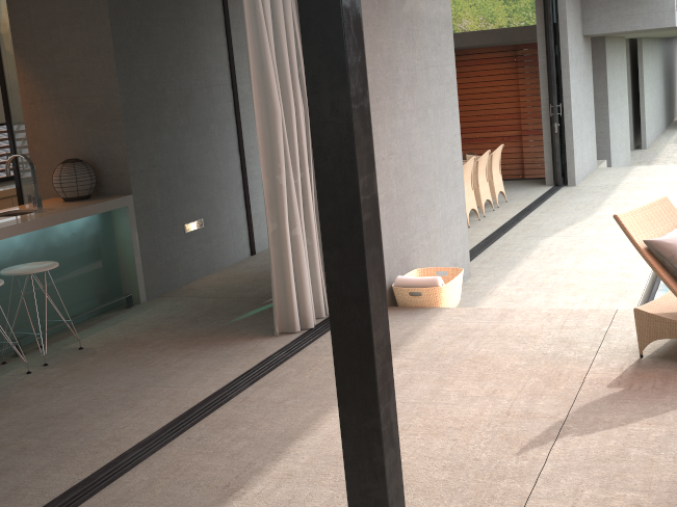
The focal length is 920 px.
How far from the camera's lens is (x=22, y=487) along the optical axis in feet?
14.0

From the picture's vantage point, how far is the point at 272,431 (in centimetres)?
467

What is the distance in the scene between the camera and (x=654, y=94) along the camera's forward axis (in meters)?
26.8

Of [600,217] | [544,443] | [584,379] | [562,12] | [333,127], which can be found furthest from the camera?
[562,12]

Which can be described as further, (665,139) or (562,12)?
(665,139)

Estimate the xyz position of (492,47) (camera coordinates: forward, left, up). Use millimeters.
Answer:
(18801, -3195, 4288)

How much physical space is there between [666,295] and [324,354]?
2122 mm

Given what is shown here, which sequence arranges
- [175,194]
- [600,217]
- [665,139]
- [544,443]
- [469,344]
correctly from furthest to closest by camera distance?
[665,139], [600,217], [175,194], [469,344], [544,443]

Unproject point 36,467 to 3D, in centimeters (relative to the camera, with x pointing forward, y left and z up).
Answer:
(450, 143, -101)

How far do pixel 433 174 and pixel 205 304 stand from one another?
7.26 ft

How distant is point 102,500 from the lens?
4104mm

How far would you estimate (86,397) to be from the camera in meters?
5.45

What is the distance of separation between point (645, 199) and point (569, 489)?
9.37 meters

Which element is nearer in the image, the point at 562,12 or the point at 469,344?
the point at 469,344

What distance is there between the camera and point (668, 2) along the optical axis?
47.4ft

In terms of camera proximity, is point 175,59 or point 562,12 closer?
point 175,59

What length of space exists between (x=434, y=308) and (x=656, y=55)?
23.8 m

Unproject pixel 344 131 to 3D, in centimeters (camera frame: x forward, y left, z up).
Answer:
(235, -2, 31)

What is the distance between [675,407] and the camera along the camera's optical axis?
4.41 meters

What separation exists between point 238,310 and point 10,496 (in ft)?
10.2

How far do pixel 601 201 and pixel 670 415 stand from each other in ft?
28.4

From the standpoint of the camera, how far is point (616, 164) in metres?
18.6

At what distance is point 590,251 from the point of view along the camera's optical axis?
9.44 meters
